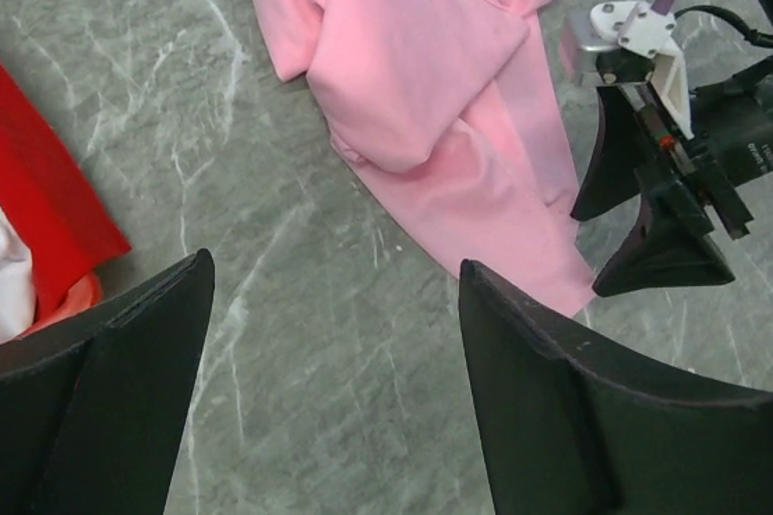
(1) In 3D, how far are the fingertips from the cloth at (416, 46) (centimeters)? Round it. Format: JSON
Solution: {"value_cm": 27}
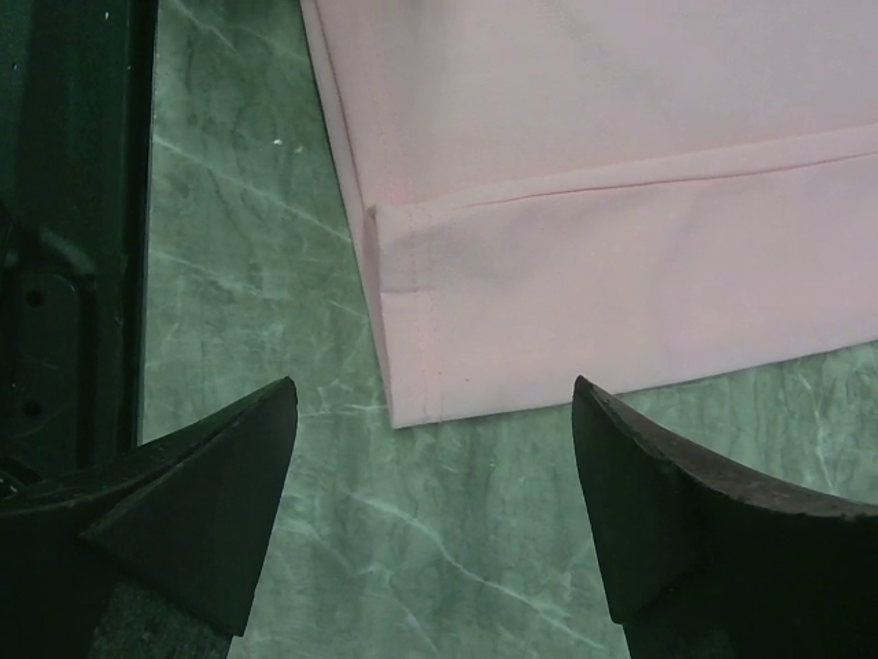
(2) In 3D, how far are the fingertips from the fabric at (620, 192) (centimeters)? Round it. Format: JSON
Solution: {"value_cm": 12}
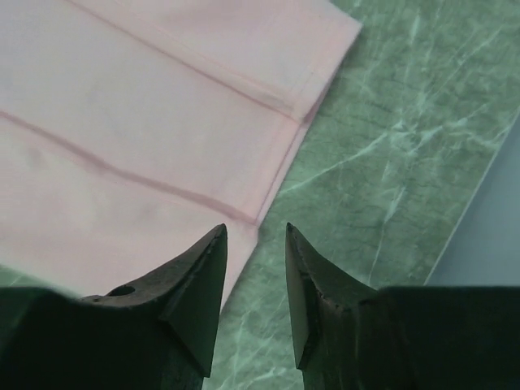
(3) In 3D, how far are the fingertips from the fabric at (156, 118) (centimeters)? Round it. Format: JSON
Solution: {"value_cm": 13}
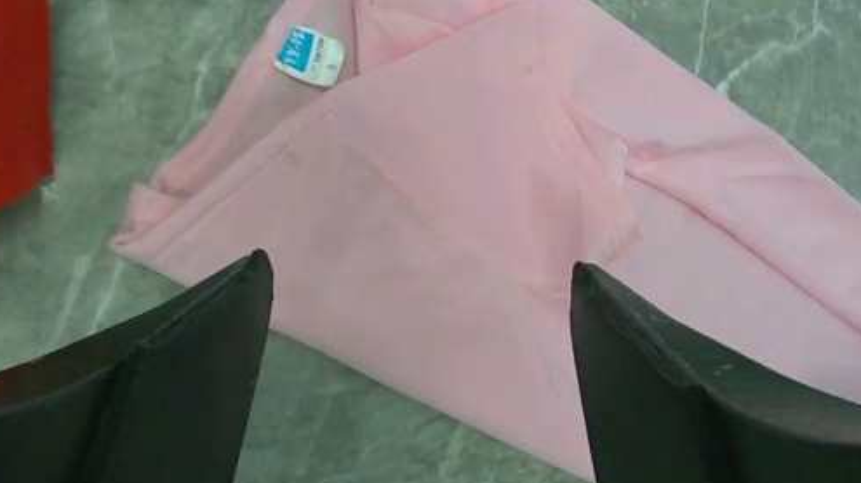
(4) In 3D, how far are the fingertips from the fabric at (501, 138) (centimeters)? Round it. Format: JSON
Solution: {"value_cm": 23}
